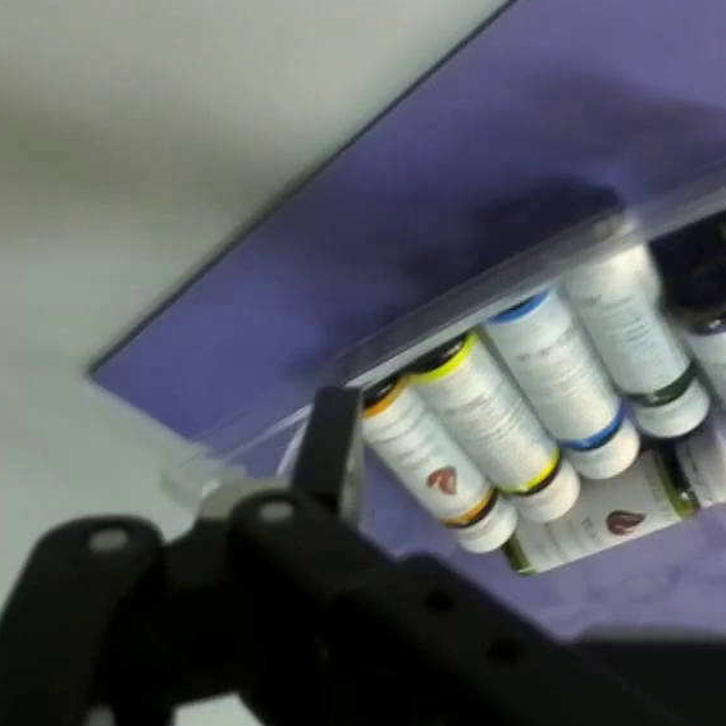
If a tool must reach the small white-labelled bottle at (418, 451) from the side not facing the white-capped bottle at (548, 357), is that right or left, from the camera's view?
left

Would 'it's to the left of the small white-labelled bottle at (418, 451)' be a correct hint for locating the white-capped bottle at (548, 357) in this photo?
no

